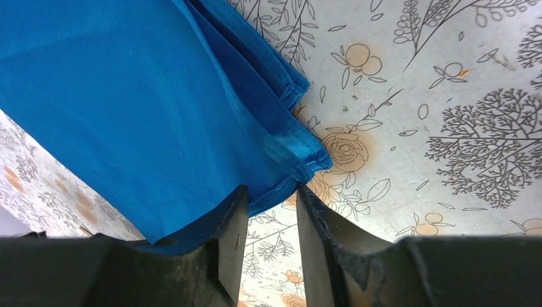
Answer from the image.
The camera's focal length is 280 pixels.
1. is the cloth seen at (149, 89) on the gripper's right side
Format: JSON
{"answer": false}
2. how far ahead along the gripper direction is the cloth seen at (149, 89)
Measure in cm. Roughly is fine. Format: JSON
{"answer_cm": 6}
